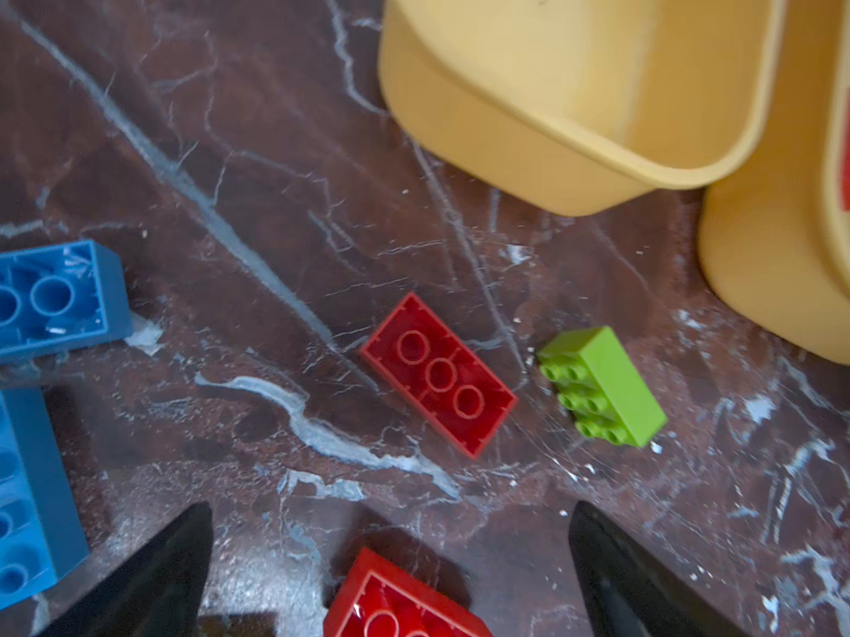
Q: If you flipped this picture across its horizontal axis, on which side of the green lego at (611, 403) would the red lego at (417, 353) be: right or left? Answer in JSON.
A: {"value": "left"}
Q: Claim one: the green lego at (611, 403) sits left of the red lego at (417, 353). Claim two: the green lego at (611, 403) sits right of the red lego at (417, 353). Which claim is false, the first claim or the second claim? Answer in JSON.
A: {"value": "the first claim"}
